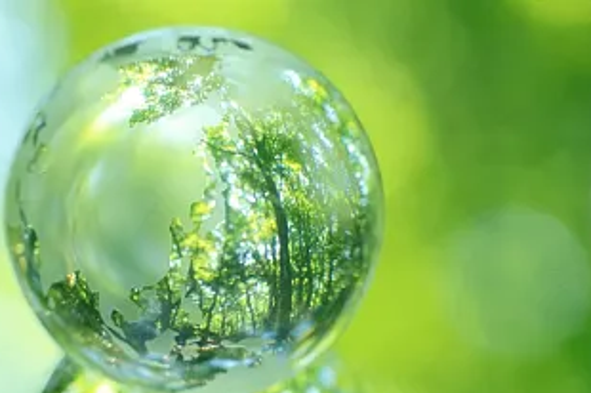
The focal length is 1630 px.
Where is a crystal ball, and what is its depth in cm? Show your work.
Position in the image: (193, 212)
Edges: (6, 201), (380, 224)
Size in the image = sqrt((380 - 6)**2 + (224 - 201)**2) = 375 px
True size ~ 6.0 cm
Depth = focal length * true size / size in the image = 1630 * 6.0 / 375 = 26.1 cm
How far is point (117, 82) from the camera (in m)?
0.265
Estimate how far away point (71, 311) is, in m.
0.265
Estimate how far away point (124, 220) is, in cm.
25.7
